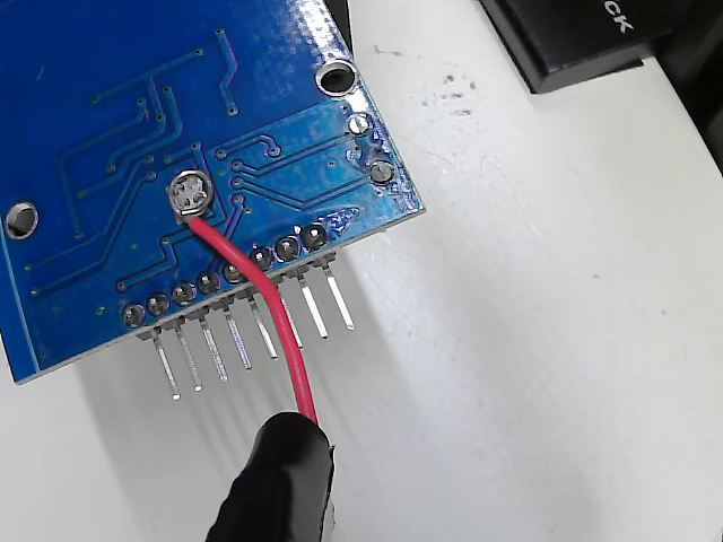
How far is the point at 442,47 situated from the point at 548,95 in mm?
36

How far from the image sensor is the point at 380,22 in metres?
0.237

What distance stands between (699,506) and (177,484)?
150 mm

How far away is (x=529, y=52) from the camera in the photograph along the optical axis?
0.741ft

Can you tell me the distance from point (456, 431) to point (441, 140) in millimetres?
85

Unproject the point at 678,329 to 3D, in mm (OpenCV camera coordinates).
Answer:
(88, 16, 215)

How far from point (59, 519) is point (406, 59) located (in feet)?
0.576

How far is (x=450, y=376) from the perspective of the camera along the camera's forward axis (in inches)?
8.28

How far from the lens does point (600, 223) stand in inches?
8.76

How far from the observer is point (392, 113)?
22.9 centimetres

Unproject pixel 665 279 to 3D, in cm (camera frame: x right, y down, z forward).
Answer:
(8.5, 0.2, 21.9)

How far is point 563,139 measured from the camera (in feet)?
0.751

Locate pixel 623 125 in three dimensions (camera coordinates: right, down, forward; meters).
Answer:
(0.076, -0.047, 0.231)

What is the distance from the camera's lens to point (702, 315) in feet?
0.709

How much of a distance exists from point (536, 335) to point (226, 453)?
0.300ft

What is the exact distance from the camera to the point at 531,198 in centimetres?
22.4

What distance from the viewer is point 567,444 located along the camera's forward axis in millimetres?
206

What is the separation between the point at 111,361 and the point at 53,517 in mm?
51
